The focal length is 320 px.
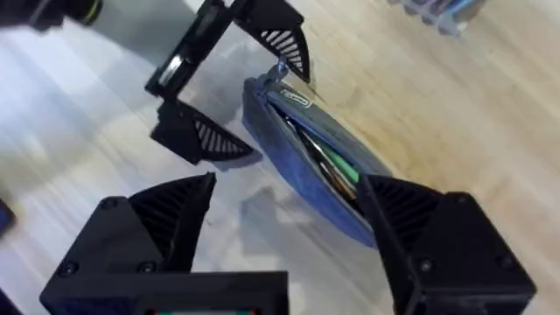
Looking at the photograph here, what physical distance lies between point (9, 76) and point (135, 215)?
448 mm

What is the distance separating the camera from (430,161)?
1.309ft

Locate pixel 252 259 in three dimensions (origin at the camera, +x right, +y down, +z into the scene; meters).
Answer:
(-0.039, 0.131, 0.395)

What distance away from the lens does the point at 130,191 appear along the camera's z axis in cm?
40.9

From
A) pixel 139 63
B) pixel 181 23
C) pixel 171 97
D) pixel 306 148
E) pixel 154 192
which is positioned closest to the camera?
pixel 154 192

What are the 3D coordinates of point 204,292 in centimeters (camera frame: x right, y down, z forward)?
(-2.4, 4.2, 9.6)

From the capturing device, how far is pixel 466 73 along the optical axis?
408 mm

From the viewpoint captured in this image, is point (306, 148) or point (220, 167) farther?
point (220, 167)

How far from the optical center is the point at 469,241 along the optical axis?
4.65 inches

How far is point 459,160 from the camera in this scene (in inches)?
15.67

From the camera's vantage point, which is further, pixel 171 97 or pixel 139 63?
pixel 139 63

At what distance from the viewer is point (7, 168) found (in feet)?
1.37

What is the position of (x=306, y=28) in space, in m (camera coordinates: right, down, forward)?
(0.030, -0.164, 0.422)

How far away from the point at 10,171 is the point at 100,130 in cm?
12.8

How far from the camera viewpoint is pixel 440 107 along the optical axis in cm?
40.5

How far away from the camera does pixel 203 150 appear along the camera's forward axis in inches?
12.30

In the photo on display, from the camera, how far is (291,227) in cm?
39.7

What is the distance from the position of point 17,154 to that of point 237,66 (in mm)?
312

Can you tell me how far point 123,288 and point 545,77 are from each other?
0.51m

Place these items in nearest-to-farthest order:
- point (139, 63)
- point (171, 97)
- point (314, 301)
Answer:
point (171, 97), point (314, 301), point (139, 63)

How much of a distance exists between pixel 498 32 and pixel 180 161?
44.1 cm

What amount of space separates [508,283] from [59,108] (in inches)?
19.73

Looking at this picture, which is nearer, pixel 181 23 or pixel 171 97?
pixel 181 23
